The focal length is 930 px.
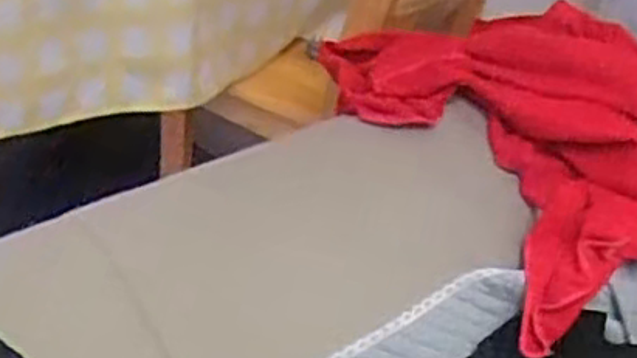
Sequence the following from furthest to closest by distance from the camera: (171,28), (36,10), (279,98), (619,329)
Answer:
(279,98) > (171,28) > (36,10) > (619,329)

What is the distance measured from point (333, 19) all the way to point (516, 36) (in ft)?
1.723

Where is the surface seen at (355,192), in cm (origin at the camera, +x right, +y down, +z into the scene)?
(4.8, 1.8, 120.8)

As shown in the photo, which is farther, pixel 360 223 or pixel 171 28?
pixel 171 28

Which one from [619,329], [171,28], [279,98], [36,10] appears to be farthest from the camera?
[279,98]

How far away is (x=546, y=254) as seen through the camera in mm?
1095

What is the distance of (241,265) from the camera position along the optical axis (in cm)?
122.2

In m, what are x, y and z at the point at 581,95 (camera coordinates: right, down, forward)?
(0.350, -0.111, 1.231)

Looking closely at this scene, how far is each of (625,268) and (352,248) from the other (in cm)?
34.8

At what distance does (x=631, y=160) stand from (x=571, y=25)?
218 mm

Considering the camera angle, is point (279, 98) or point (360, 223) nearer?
point (360, 223)

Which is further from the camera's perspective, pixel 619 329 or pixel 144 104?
pixel 144 104

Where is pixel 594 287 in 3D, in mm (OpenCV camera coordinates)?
(323, 127, 1087)

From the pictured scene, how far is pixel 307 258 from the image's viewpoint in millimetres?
1246

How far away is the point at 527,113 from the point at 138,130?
601mm

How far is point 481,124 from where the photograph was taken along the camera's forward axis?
1.236 meters

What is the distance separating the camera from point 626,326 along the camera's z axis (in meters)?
1.076

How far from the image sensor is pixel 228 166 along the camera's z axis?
1146mm

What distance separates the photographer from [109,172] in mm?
1450

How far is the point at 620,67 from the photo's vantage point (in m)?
1.223

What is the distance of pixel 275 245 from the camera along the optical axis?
1220 millimetres

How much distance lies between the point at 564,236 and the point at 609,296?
87mm

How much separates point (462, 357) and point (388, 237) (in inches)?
9.89
